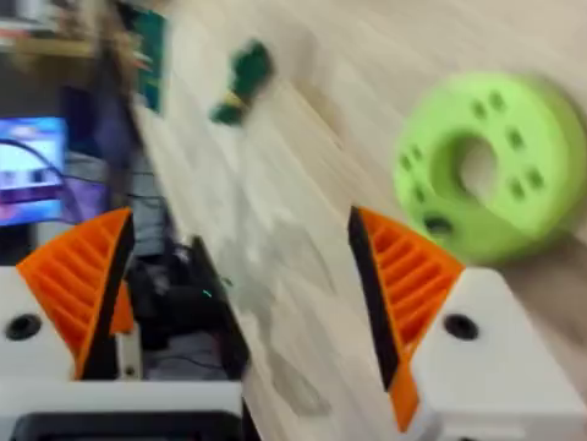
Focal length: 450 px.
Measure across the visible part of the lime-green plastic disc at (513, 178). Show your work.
Actual size ~ 9.1 cm
Edge pixels: (415, 110), (569, 216)
Size in the image = sqrt((569 - 415)**2 + (216 - 110)**2) = 187 px
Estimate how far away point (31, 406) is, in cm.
10.8
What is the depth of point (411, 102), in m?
0.269
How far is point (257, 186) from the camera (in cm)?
46.5
